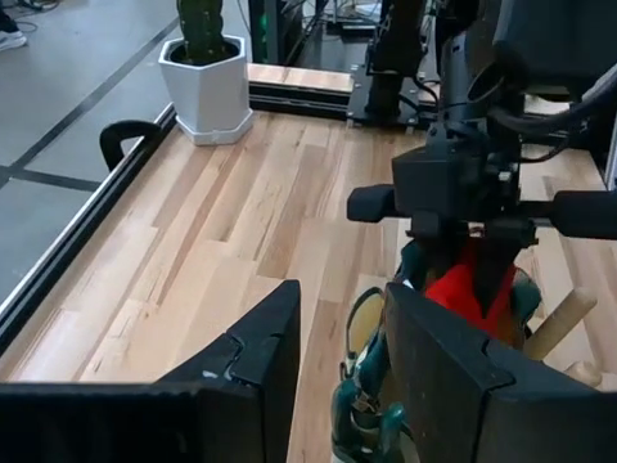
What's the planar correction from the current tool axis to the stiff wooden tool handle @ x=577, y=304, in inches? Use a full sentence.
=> The sideways and vertical offset from the gripper's axis to the stiff wooden tool handle @ x=577, y=304 is 7.7 in to the right and 4.0 in down.
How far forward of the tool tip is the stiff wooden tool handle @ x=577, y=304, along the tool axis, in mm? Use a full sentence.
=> Along the gripper's pointing direction, the stiff wooden tool handle @ x=577, y=304 lies ahead of the fingertips by 181 mm.
